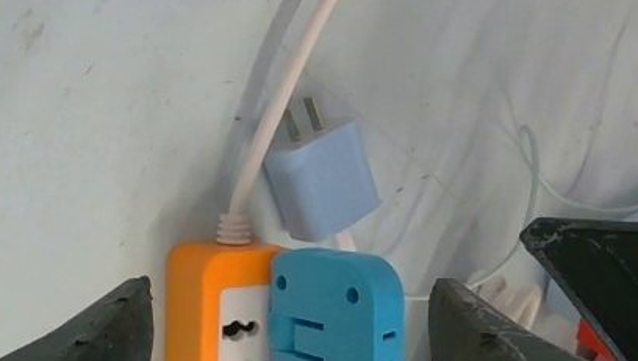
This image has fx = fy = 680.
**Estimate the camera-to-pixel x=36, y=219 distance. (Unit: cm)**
24.1

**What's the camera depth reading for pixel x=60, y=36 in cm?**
24.3

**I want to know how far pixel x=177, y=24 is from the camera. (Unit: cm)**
27.1

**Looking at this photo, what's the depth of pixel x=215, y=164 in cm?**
28.4

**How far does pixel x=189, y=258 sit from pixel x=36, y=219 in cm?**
5.8

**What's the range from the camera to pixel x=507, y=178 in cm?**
40.3

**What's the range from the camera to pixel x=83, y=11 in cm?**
24.8

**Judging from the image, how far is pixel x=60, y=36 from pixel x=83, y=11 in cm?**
1.3

